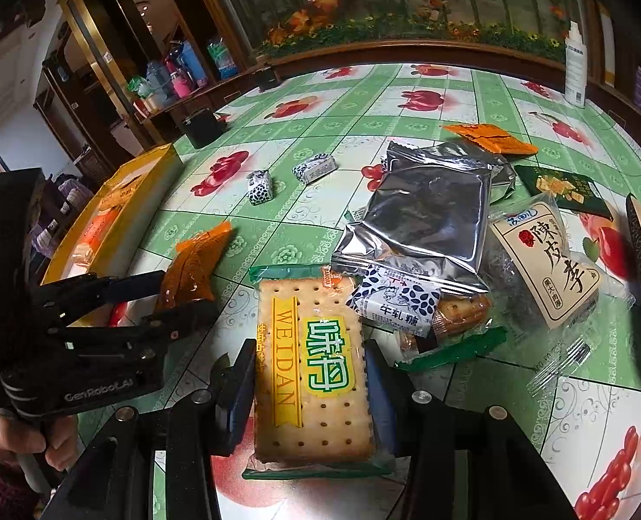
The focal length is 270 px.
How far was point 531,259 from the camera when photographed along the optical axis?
93 millimetres

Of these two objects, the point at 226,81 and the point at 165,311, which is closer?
the point at 165,311

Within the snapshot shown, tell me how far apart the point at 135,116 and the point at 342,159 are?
2.34 meters

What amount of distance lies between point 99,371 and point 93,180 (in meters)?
4.64

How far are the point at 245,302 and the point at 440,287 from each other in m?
0.12

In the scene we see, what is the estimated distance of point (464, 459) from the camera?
3.12 inches

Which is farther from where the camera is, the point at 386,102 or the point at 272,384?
the point at 386,102

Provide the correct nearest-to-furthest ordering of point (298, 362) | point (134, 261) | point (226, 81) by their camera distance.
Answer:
point (298, 362) < point (134, 261) < point (226, 81)

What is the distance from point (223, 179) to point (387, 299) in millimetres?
251

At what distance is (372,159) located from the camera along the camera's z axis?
226 mm

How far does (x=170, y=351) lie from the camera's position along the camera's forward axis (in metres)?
0.16

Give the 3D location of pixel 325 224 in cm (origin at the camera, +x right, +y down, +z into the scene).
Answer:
(0.3, -2.5, 18.8)

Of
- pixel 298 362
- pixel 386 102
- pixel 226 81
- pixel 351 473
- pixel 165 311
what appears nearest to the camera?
pixel 351 473

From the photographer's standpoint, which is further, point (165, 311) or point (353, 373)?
point (165, 311)

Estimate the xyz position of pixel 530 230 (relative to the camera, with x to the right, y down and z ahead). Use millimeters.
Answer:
(104, -16, 101)

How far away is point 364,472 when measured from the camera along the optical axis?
7.6 centimetres

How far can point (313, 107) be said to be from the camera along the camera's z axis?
0.36m

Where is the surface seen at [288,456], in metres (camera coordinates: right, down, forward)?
(-0.011, 0.072, 0.078)

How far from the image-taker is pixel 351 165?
0.745 ft

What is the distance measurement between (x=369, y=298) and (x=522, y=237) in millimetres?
83

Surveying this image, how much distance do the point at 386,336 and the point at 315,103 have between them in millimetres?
379

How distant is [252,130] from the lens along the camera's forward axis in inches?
14.27

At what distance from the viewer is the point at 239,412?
2.85 inches
